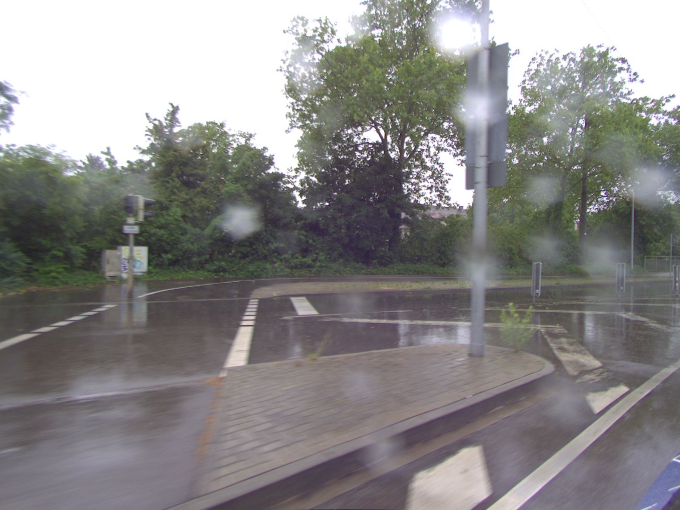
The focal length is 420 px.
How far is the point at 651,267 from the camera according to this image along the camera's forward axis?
3483 centimetres

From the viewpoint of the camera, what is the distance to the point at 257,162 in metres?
23.2

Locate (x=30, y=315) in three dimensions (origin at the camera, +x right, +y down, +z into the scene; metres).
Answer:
(-11.14, 2.12, 15.45)

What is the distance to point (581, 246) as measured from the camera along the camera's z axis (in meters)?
30.7

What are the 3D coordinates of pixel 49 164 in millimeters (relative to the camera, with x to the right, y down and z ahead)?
(-10264, -3077, 15084)

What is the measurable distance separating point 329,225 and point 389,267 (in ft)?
13.3

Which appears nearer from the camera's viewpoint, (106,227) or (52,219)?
(52,219)

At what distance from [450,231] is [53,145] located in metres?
19.8

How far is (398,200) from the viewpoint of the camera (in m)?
22.4

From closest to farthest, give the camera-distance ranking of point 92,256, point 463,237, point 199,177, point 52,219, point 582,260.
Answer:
1. point 52,219
2. point 92,256
3. point 199,177
4. point 463,237
5. point 582,260

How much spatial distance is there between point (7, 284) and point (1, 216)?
2.21 m

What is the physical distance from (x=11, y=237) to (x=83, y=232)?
8.55ft

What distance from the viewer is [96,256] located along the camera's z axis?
1763 cm

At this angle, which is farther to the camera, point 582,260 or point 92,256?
point 582,260

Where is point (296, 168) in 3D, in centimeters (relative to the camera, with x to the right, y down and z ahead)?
(-248, -474, 2401)

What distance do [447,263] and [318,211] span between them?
8432 millimetres

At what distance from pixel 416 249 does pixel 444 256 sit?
1.79 metres

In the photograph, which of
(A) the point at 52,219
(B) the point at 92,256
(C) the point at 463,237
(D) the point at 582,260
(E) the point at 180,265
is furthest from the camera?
(D) the point at 582,260

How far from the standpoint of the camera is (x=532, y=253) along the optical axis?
28269mm

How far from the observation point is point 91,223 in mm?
18498

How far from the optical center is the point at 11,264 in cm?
1366

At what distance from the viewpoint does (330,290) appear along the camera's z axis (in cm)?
1510

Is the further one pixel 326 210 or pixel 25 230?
pixel 326 210
